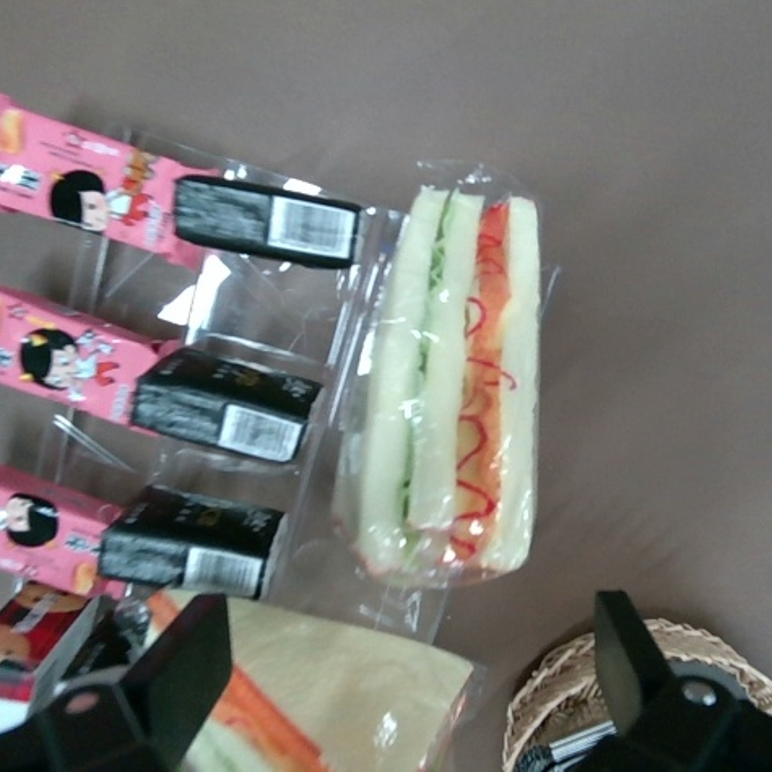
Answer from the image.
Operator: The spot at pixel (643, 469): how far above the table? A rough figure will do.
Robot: approximately 0.00 metres
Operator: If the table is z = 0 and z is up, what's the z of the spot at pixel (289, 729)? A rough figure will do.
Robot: approximately 0.22 metres
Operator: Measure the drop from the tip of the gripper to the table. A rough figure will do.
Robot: approximately 0.27 metres
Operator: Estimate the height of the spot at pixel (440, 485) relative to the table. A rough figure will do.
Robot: approximately 0.24 metres
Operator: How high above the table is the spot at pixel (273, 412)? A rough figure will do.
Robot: approximately 0.14 metres
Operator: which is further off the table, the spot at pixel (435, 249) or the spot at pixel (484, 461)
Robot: the spot at pixel (484, 461)
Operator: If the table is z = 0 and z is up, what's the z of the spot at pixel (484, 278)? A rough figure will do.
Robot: approximately 0.19 metres
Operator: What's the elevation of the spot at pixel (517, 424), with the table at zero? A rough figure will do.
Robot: approximately 0.23 metres
